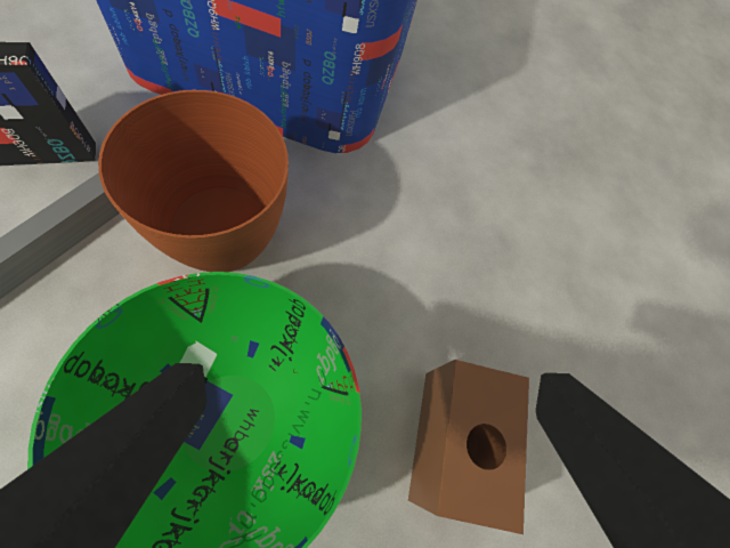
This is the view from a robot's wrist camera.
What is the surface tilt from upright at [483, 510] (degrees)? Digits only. 90
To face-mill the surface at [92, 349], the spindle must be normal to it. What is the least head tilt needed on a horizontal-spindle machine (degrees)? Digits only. 12
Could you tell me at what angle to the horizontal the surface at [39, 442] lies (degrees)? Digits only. 84
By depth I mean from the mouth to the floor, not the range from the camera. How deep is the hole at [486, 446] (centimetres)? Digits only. 3.2
